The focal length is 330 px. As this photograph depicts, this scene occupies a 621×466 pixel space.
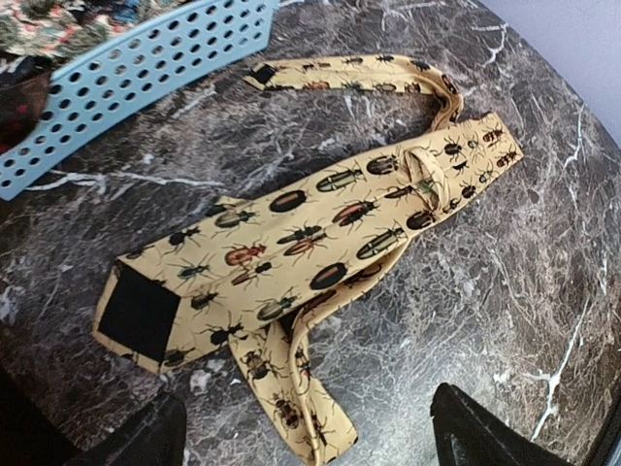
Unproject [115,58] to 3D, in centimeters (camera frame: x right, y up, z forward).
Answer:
(-12.2, 11.5, 17.3)

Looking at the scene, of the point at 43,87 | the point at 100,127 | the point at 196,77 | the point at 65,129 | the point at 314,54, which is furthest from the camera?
the point at 314,54

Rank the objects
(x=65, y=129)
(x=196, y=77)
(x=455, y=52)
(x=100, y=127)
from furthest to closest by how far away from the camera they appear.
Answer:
(x=455, y=52), (x=196, y=77), (x=100, y=127), (x=65, y=129)

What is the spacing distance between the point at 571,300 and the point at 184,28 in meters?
0.403

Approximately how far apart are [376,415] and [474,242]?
15.3cm

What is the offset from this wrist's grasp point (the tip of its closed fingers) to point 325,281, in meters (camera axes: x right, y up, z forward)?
(0.011, 0.027, 0.101)

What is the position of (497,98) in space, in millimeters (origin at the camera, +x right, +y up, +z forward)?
(220, 153, 311)

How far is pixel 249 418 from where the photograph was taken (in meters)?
0.183

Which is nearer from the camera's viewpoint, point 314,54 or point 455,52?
point 314,54

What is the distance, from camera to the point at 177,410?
3.44 inches

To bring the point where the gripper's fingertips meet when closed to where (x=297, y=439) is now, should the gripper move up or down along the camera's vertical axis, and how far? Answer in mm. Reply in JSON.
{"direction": "down", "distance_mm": 70}

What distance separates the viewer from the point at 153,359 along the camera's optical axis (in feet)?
0.585

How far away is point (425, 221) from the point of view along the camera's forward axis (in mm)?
204

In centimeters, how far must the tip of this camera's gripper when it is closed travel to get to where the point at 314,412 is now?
8.8

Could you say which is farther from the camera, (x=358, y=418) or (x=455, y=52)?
(x=455, y=52)

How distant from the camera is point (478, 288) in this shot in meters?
0.233

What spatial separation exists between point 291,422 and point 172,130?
0.734ft

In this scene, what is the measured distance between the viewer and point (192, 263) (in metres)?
0.193

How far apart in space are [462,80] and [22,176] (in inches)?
16.73

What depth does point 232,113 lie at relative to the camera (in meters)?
0.249

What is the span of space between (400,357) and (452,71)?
299mm

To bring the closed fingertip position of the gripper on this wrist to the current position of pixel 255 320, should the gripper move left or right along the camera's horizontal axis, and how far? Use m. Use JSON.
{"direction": "left", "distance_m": 0.030}

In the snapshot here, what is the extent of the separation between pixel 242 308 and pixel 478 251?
0.616ft

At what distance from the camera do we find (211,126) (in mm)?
243

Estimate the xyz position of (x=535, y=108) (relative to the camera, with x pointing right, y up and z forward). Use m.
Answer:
(0.288, 0.156, 0.322)

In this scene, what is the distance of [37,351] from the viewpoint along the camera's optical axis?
170mm

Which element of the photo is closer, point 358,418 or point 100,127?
point 358,418
